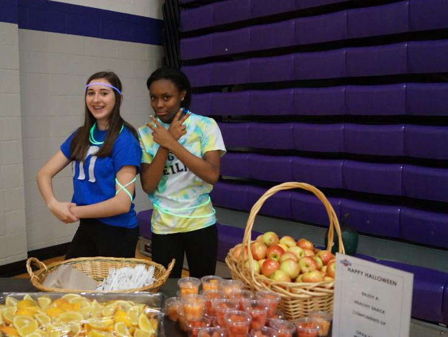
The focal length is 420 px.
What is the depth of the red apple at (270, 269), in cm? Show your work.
Edges: (274, 260), (265, 276)
Real size ≈ 5.8 cm
Size in the image = sqrt((274 - 265)^2 + (276 - 260)^2) = 18 px
Depth = focal length * real size / size in the image = 420 * 5.8 / 18 = 135.3 cm
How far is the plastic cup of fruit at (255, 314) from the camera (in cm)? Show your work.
Edges: (255, 299), (255, 329)
Real size ≈ 7.9 cm
Size in the image = 329 - 299 = 30 px
Depth = focal length * real size / size in the image = 420 * 7.9 / 30 = 110.6 cm
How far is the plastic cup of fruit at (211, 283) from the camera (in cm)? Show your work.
Edges: (201, 281), (223, 279)
Real size ≈ 7.0 cm
Size in the image = sqrt((223 - 201)^2 + (281 - 279)^2) = 22 px
Depth = focal length * real size / size in the image = 420 * 7.0 / 22 = 133.6 cm
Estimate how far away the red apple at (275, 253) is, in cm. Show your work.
Edges: (267, 252), (284, 252)
Real size ≈ 5.9 cm
Size in the image = 284 - 267 = 17 px
Depth = focal length * real size / size in the image = 420 * 5.9 / 17 = 145.8 cm
